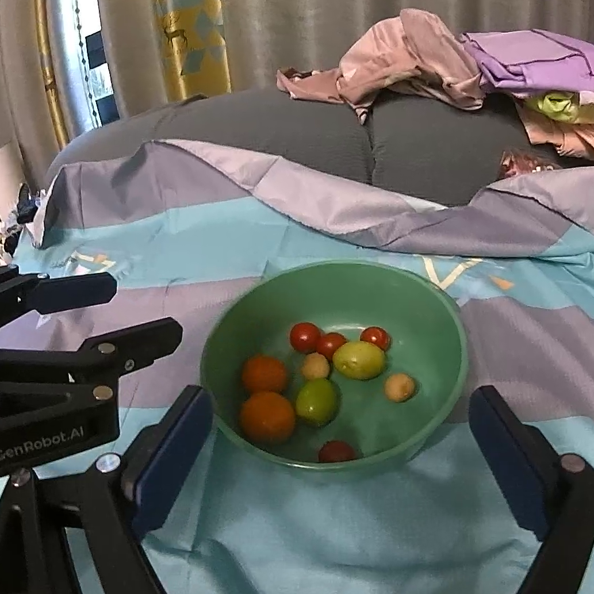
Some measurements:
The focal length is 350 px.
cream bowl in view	no
yellow-green fruit pixel	column 357, row 360
green bowl position in the image	column 426, row 321
green fruit pixel	column 317, row 402
